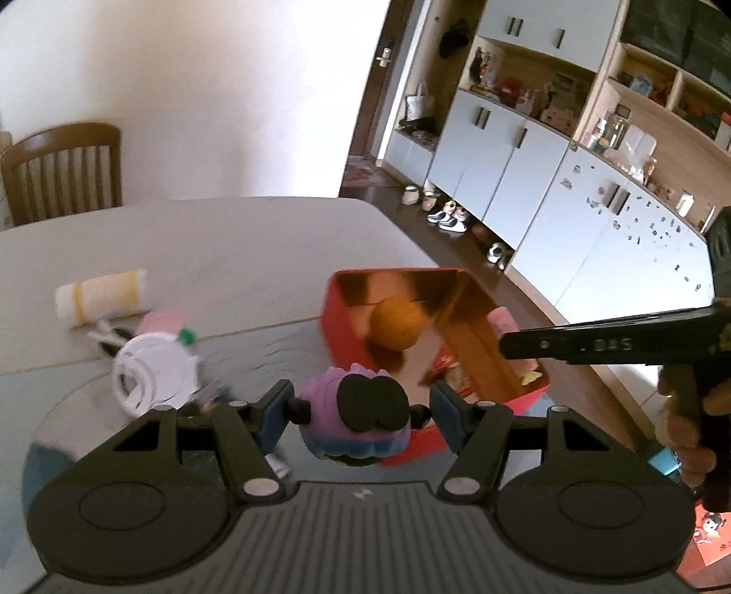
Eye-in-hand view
[request] Locate the grey table with one point.
[reply] [251, 247]
[request] Find the distance between the orange at pixel [396, 330] and the spot at [128, 278]. Use cm.
[reply] 26.9 centimetres
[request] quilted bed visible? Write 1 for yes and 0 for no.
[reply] 0
[request] Point to a rolled white-and-yellow cloth, then give the depth in cm.
[reply] [103, 297], 26.2 centimetres
